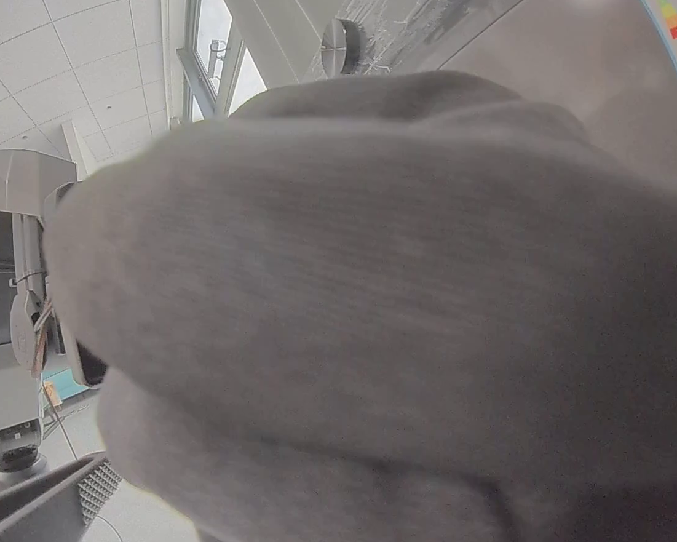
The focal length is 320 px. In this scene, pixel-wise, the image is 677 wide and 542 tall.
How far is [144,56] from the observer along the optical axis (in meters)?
2.294

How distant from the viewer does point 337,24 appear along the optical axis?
0.264 m

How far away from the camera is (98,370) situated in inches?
3.69

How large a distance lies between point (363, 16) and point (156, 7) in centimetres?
288.0

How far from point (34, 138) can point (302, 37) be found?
10.916ft

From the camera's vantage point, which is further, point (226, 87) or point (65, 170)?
point (226, 87)

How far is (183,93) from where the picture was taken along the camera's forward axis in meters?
3.095

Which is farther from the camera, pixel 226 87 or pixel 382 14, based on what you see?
pixel 226 87

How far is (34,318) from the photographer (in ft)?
0.520

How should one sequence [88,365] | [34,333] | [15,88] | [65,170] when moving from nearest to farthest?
[88,365] < [34,333] < [65,170] < [15,88]

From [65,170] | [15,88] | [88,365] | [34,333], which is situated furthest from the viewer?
[15,88]

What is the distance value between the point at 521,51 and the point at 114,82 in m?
3.555

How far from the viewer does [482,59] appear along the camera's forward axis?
18.6cm

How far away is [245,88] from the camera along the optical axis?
2021 millimetres

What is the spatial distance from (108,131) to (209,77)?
5.573 ft

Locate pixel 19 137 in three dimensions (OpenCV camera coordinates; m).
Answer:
(-3.080, -1.446, 2.058)

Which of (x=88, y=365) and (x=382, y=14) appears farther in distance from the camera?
(x=382, y=14)

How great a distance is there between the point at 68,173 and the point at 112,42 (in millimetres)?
2969

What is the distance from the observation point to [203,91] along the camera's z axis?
2506 mm

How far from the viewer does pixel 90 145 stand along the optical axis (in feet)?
9.651

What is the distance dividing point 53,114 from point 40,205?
11.524ft

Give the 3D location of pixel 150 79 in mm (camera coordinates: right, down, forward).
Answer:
(-1808, -2025, 2615)

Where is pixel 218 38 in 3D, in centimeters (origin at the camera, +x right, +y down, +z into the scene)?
(-77.9, -170.9, 190.9)
